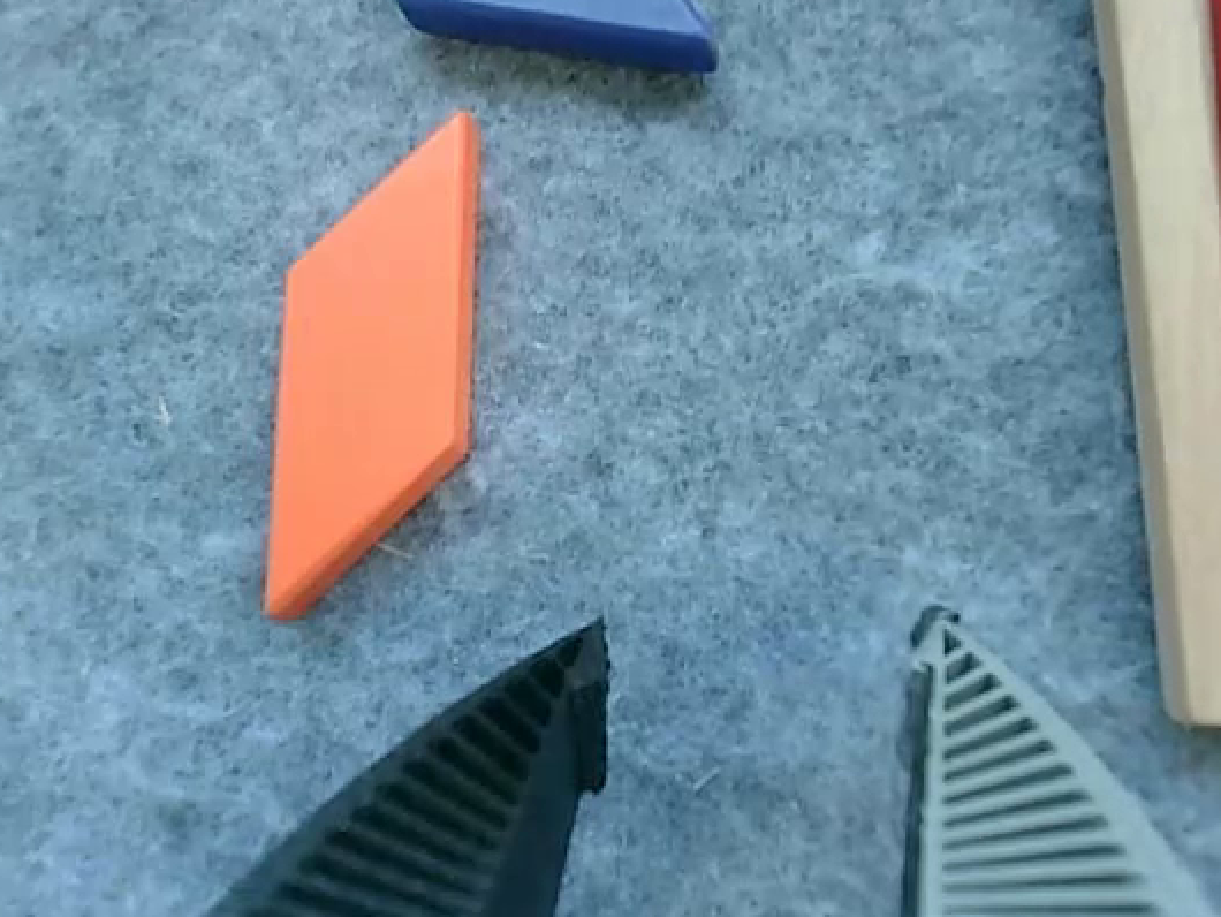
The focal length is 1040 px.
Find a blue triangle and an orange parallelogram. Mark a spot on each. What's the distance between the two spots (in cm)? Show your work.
Blue triangle: at (593, 3), depth ~ 14.3 cm
Orange parallelogram: at (378, 298), depth ~ 14.2 cm
Gap across the image ~ 5.0 cm
Depth gap = 14.3 - 14.2 = 0.1 cm
Distance = sqrt(gap across the image**2 + depth gap**2) = sqrt(5.0**2 + 0.1**2) = 5.0 cm
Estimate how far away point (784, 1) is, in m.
0.15
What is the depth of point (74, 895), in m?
0.14
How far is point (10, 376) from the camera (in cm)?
15.6
